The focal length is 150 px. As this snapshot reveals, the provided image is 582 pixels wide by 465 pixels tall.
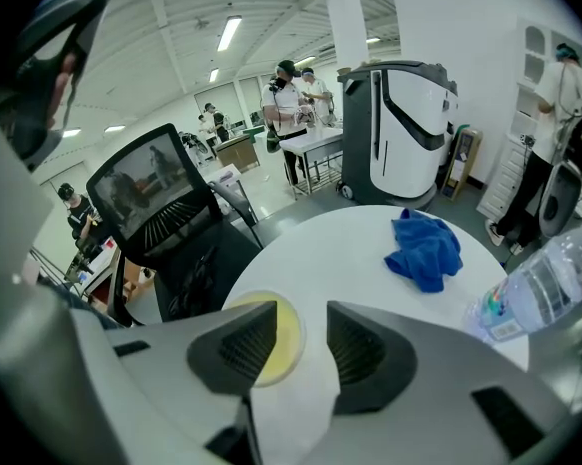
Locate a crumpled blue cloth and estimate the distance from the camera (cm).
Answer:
(425, 249), 15.7 cm

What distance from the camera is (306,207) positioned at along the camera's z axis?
137.1 cm

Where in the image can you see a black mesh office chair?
[160, 213]

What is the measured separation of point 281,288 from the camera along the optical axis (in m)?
0.222

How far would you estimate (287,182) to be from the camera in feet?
7.626

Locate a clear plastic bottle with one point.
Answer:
(550,285)

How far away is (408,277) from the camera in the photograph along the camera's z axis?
0.562 feet

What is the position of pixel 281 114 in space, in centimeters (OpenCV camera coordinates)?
(-11.9, -125.5, 135.0)

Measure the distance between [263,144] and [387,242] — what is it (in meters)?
3.784

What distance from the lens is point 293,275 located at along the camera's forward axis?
0.232 metres

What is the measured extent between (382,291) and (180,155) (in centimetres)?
77.9

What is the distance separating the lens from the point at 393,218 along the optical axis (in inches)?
9.99

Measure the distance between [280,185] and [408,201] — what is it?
6.022ft

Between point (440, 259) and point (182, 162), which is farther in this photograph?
point (182, 162)

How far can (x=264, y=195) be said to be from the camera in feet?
7.193

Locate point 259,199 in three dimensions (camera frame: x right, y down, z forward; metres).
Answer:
(-0.463, -0.480, 2.150)

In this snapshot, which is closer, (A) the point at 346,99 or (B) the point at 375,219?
(B) the point at 375,219

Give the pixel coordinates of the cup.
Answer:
(280,338)

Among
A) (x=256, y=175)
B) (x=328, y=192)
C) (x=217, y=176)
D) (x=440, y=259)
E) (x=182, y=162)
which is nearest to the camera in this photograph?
(x=440, y=259)

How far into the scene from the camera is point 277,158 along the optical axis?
3.190m

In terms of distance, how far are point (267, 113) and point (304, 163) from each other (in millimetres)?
774
